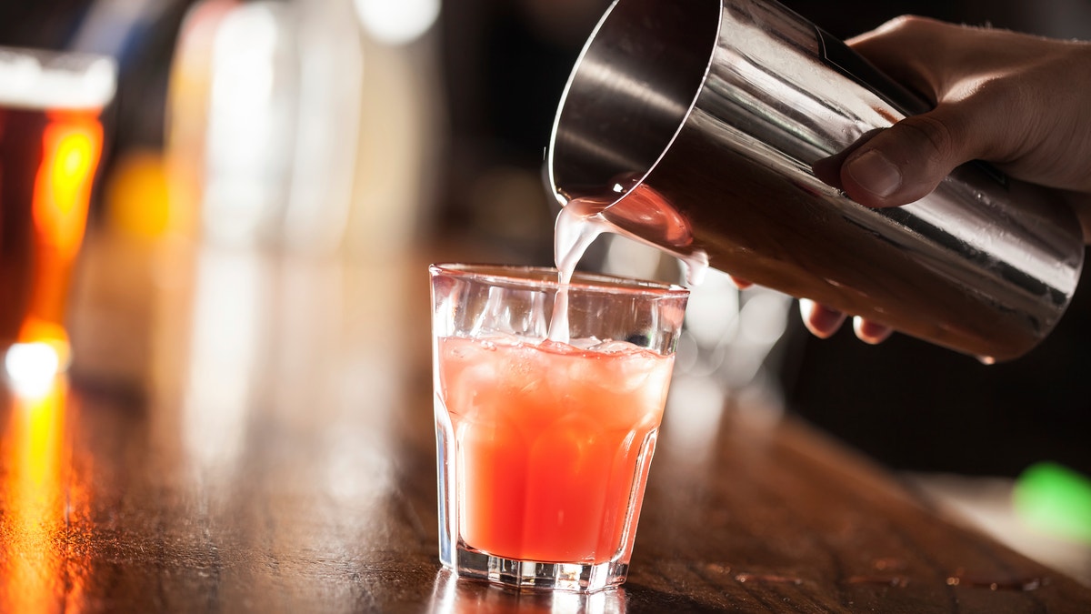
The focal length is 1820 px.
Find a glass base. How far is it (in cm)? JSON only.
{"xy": [539, 571], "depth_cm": 59.6}
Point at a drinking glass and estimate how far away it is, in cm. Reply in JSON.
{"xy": [545, 418], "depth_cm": 59.7}
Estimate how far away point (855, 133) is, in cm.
62.0
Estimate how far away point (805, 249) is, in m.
0.631
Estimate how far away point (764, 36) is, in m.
0.594
